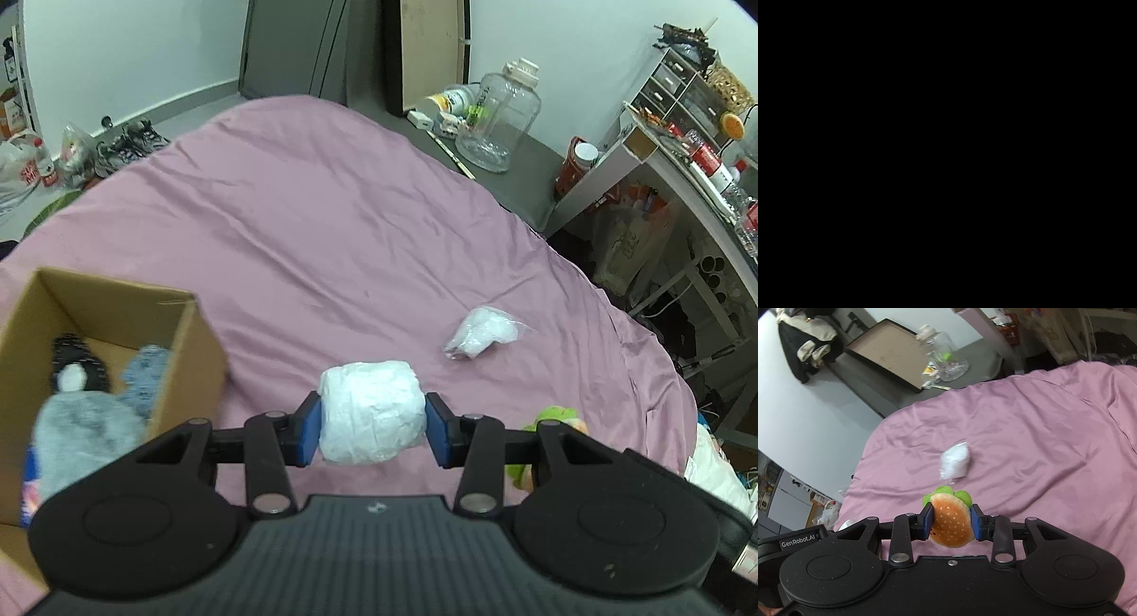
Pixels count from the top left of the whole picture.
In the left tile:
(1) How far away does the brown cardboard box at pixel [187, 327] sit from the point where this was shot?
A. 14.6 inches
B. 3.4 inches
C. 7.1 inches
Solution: C
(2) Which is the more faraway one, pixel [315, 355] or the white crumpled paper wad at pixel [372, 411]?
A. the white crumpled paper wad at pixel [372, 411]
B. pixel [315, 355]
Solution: B
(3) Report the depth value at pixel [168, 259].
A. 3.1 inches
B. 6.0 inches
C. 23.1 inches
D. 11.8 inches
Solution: D
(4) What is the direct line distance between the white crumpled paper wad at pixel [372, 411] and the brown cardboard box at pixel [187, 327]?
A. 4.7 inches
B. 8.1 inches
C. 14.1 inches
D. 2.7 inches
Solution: A
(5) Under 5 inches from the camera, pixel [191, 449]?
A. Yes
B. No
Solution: A
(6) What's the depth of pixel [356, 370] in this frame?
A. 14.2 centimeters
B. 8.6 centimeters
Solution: A
